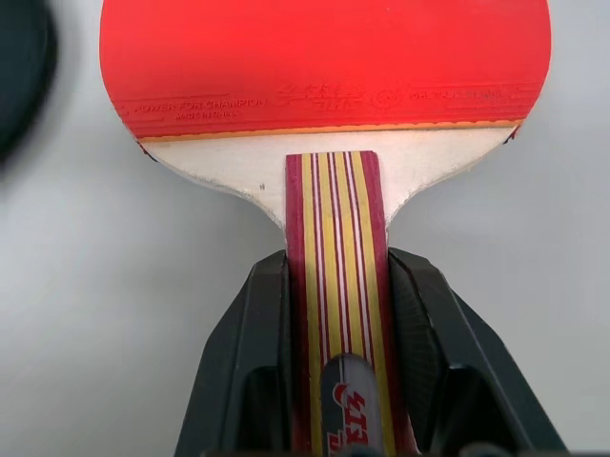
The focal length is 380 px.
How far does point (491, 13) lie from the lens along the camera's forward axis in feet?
0.356

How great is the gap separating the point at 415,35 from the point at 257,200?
0.221ft

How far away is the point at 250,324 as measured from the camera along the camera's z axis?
0.065 meters

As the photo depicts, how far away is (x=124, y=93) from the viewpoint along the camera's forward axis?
10.6 centimetres

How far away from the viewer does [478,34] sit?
10.8 cm

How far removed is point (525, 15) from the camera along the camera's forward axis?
10.9 cm

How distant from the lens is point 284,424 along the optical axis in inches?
2.39

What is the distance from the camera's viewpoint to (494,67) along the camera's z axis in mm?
107

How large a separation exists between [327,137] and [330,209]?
0.024 metres

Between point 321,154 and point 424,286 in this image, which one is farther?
point 321,154

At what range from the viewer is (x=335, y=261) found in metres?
0.084

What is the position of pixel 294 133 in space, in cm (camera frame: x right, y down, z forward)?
(-0.1, -2.6, 10.5)

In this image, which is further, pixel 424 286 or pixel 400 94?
pixel 400 94

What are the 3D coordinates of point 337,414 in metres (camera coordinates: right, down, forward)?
(0.007, 0.035, 0.071)

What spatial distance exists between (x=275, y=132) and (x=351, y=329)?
0.058 metres

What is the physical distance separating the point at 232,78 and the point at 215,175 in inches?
1.14

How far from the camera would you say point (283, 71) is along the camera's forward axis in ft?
0.354

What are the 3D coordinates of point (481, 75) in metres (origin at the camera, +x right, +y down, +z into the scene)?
(0.052, -0.044, 0.107)

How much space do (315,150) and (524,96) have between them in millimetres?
63
